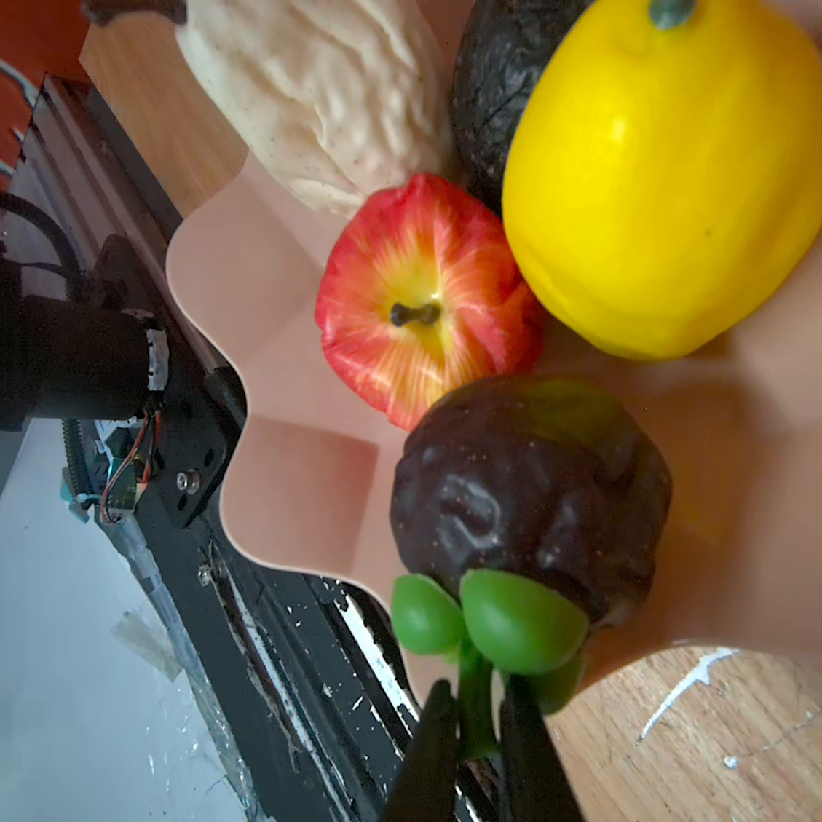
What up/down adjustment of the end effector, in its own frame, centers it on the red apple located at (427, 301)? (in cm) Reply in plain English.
The up/down offset of the red apple located at (427, 301) from the tool axis, in the gripper's own frame, is 5.6 centimetres up.
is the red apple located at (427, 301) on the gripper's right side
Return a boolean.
false
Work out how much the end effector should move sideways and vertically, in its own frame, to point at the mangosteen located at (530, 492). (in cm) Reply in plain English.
To center the mangosteen located at (530, 492) on the tool axis, the gripper moves 1.0 centimetres to the right and 3.7 centimetres up.
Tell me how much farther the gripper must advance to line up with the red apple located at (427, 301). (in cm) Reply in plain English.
The forward offset of the red apple located at (427, 301) from the gripper's fingertips along the gripper's axis is 6.5 centimetres.
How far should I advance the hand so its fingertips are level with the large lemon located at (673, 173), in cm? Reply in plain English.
For the fingertips to be even with the large lemon located at (673, 173), the arm must advance 2.9 centimetres.
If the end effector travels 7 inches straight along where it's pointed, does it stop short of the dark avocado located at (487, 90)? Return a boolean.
false
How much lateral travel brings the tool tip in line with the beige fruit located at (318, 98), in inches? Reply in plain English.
For the fingers to line up with the beige fruit located at (318, 98), the hand should shift 1.6 inches to the left.
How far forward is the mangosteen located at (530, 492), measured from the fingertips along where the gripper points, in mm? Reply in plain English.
The mangosteen located at (530, 492) lies ahead of the gripper tips, along the gripper axis, by 11 millimetres.
